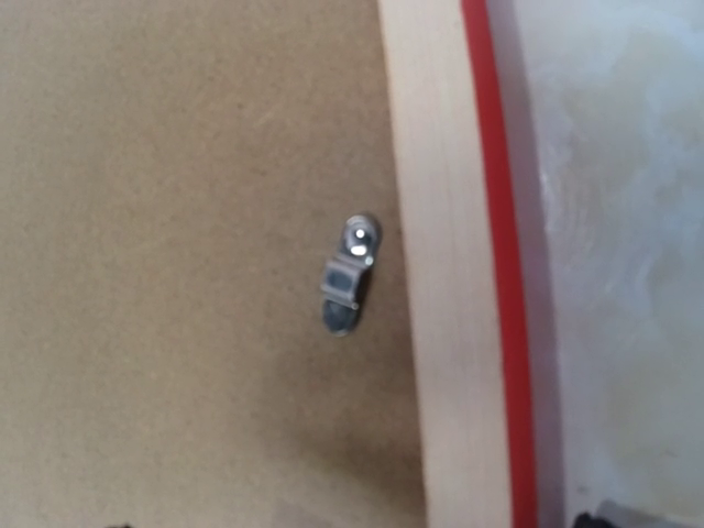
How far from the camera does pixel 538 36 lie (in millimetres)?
101

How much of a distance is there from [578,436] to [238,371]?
72mm

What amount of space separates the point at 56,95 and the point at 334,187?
0.366ft

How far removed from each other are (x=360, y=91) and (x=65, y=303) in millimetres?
110

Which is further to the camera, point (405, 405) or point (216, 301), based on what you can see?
point (216, 301)

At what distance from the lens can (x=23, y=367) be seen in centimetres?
17.1

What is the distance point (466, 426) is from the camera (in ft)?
0.28

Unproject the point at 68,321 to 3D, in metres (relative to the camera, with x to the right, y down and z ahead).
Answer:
(-0.083, 0.017, 0.157)

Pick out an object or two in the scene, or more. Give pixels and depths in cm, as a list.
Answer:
- metal clip (347, 275): 10.2 cm

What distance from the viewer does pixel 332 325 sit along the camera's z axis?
0.348ft

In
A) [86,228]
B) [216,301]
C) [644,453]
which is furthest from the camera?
[86,228]

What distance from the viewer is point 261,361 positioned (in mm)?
120

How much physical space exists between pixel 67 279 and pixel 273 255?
0.260 feet

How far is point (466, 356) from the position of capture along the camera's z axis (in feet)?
0.28

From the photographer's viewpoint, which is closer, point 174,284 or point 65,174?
point 174,284

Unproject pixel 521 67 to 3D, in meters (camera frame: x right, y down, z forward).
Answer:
(0.034, -0.038, 0.102)

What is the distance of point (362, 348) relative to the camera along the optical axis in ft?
0.35

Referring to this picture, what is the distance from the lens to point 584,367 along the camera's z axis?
0.10 m
